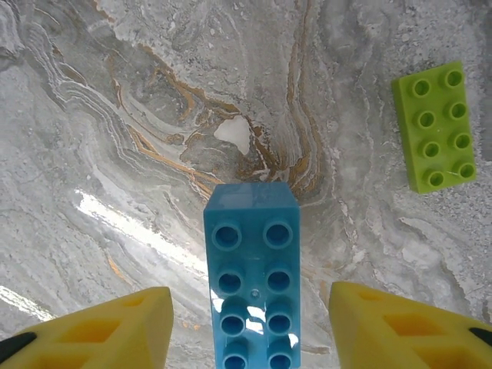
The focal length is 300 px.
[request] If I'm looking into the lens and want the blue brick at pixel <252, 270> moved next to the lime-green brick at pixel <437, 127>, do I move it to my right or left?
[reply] left
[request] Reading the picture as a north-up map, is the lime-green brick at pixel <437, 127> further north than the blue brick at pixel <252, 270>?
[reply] yes
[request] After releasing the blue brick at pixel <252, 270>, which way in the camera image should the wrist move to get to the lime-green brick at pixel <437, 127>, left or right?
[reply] right
